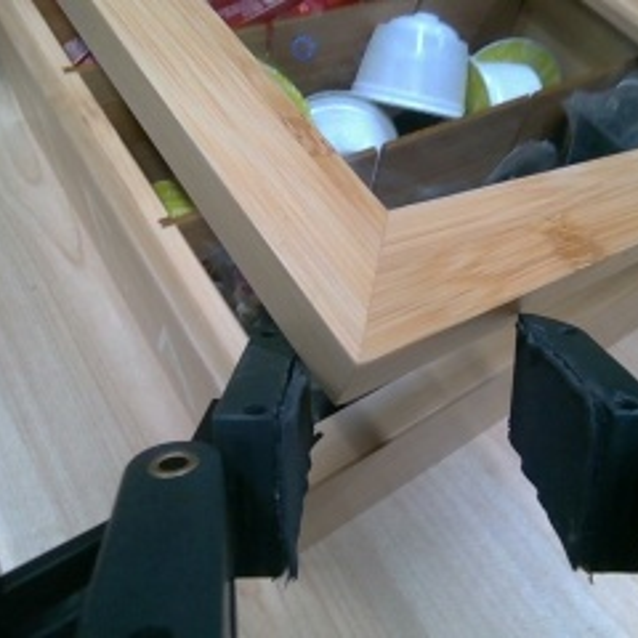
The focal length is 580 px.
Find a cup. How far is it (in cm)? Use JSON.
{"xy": [416, 54], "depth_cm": 21.3}
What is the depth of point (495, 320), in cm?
10.4
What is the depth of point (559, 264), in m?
0.115
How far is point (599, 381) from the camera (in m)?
0.077
